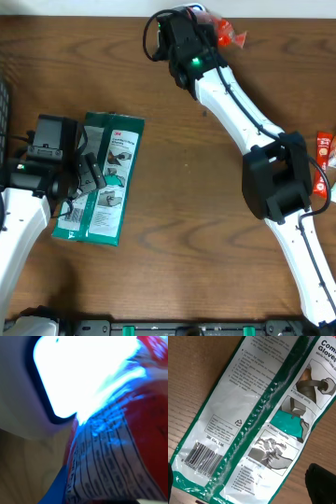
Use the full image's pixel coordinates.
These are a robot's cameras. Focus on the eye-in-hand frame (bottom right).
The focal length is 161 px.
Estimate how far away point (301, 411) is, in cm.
18.5
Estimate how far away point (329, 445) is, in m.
0.22
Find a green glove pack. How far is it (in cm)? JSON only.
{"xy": [277, 410], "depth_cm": 18.5}
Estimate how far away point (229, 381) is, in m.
0.18
